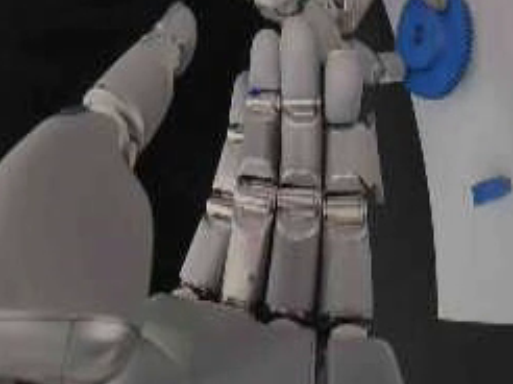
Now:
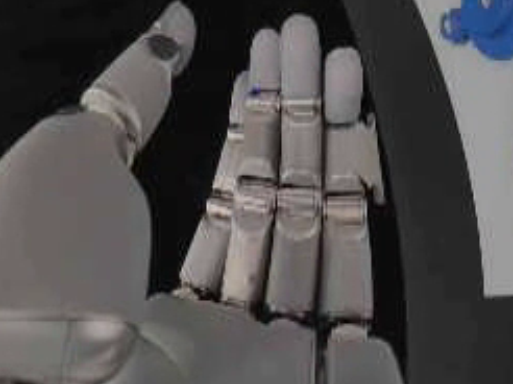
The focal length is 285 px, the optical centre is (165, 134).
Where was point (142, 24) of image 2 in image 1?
[144, 23]
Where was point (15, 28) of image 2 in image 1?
[21, 14]
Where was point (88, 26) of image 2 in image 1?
[92, 19]
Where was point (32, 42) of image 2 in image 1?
[36, 30]
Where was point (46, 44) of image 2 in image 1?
[50, 33]
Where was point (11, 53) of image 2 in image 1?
[15, 38]
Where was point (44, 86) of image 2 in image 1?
[46, 74]
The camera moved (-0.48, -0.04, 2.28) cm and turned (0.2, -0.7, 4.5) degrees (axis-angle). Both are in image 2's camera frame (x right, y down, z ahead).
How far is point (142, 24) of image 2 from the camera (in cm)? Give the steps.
Match in image 1: (144, 23)
Lens distortion: too large to triangulate
Depth by eye ≈ 77.6 cm
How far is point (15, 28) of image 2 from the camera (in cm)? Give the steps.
Match in image 1: (21, 14)
Lens distortion: too large to triangulate
Depth by eye ≈ 93.6 cm
